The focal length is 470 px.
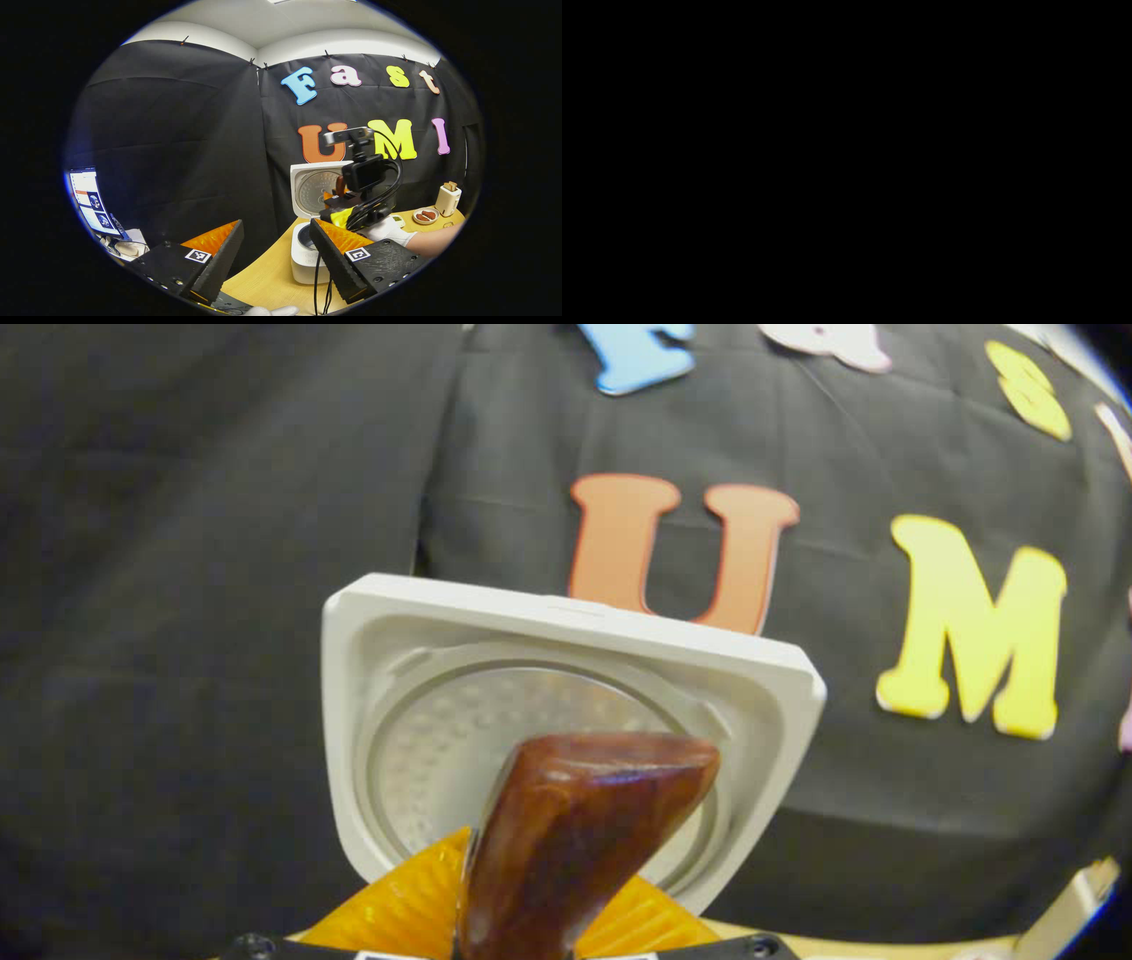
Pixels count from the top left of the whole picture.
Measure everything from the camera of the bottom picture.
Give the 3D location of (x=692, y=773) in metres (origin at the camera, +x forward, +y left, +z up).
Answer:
(0.065, -0.019, -0.022)

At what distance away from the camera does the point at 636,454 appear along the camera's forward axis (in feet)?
2.033

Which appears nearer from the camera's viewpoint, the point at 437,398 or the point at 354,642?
the point at 354,642

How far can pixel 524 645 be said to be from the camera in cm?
16.6

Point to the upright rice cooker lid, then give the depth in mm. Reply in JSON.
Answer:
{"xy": [466, 732], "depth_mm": 177}

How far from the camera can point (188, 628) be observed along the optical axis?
0.566 m

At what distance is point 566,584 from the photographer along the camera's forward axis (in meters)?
0.639

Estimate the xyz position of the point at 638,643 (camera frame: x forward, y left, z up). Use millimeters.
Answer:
(158, -25, -1)

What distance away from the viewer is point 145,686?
1.652 feet

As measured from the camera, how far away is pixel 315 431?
61.6 cm

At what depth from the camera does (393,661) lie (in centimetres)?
17.4

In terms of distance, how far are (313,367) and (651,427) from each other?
62.1 cm

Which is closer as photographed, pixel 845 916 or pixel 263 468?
pixel 845 916

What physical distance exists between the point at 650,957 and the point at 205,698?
0.772 meters

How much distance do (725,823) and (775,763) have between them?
0.043 metres

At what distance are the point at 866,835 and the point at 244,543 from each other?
3.431 ft

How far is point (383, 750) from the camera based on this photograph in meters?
0.177

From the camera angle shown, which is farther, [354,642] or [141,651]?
[141,651]
